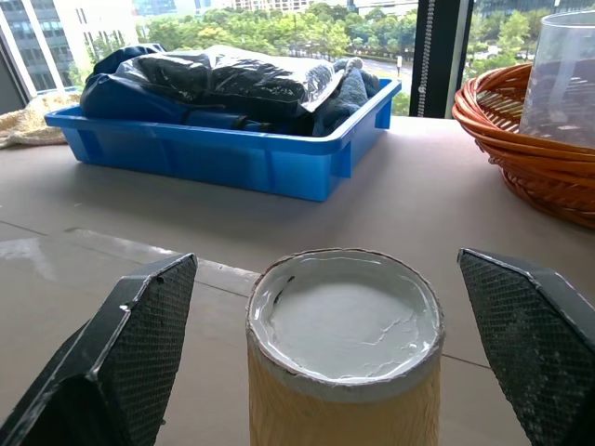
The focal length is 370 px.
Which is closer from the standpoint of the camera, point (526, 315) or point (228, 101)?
point (526, 315)

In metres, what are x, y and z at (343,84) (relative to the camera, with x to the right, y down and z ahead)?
(0.059, -0.159, 0.419)

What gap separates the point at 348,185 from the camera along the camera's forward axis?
1.123ft

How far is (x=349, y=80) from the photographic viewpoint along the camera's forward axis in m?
0.415

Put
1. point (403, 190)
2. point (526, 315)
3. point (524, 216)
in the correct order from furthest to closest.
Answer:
point (403, 190) → point (524, 216) → point (526, 315)

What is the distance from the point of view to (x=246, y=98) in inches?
13.93

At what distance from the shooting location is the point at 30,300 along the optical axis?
0.241m

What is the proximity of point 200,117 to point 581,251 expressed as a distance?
1.073ft

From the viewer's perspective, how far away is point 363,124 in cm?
33.8

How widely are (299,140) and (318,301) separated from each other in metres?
0.214

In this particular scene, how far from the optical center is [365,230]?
277 millimetres

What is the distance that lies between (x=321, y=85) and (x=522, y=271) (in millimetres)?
333

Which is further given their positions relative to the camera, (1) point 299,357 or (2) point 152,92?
(2) point 152,92

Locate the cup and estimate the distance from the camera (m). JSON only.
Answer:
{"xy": [344, 345], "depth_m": 0.080}

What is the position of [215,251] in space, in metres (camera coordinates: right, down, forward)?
(-0.058, 0.022, 0.274)

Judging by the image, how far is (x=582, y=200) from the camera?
0.237 m

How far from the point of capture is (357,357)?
7.6 cm

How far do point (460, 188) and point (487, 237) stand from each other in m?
0.078
